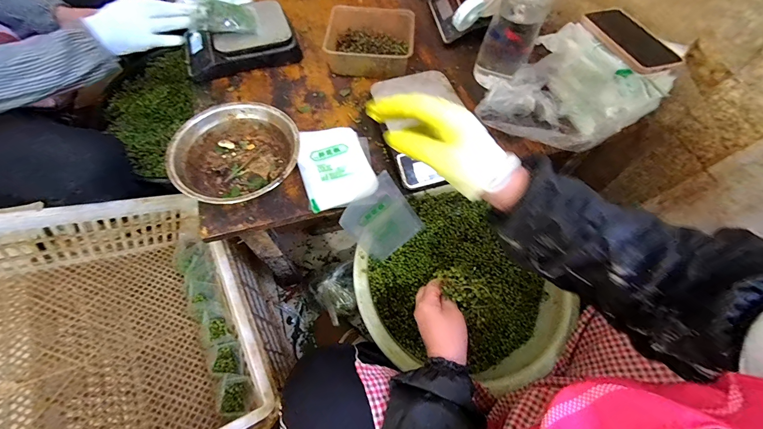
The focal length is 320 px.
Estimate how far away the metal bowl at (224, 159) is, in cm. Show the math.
Edges: (166, 151), (299, 151)
Real size ≈ 21.3 cm
Size in pixels = 299 - 166 = 133 px
Distance from the camera = focal length * real size / size in pixels = 320 * 21.3 / 133 = 51.2 cm
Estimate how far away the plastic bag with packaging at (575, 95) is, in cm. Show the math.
Edges: (474, 109), (676, 76)
Real size ≈ 35.1 cm
Size in pixels = sqrt((676 - 474)^2 + (109 - 76)^2) = 205 px
Distance from the camera = focal length * real size / size in pixels = 320 * 35.1 / 205 = 54.8 cm
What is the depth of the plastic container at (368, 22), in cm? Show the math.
Edges: (323, 42), (413, 41)
Real size ≈ 18.5 cm
Size in pixels = sqrt((413 - 323)^2 + (42 - 41)^2) = 90 px
Distance from the camera = focal length * real size / size in pixels = 320 * 18.5 / 90 = 65.8 cm
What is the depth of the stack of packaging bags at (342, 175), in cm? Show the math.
Edges: (321, 130), (344, 207)
Real size ≈ 13.5 cm
Size in pixels = sqrt((344 - 321)^2 + (207 - 130)^2) = 80 px
Distance from the camera = focal length * real size / size in pixels = 320 * 13.5 / 80 = 54.0 cm
